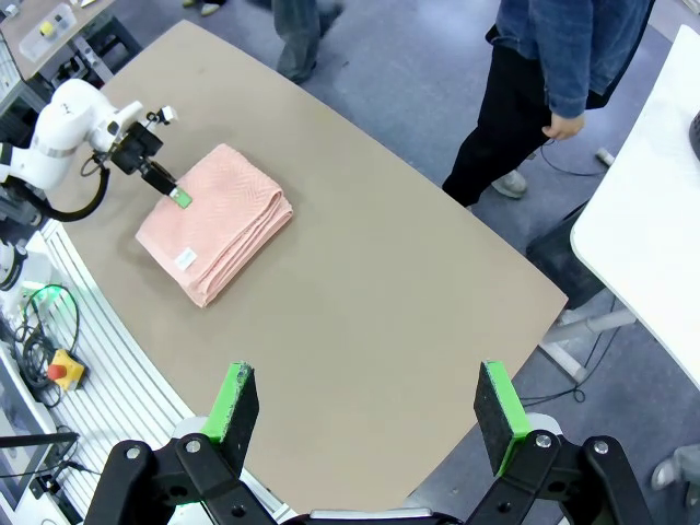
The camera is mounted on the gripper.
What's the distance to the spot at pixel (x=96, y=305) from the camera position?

Its depth is about 848mm.

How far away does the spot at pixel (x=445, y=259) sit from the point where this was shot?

Close to 679mm.

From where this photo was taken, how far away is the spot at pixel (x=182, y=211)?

Looks like 678mm.

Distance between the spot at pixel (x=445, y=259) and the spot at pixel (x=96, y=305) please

It's about 826mm.

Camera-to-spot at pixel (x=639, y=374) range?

About 1398mm from the camera.

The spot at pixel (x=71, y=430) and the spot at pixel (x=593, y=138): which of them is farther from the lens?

It would be the spot at pixel (x=593, y=138).

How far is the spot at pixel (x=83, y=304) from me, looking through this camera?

That's 853mm.

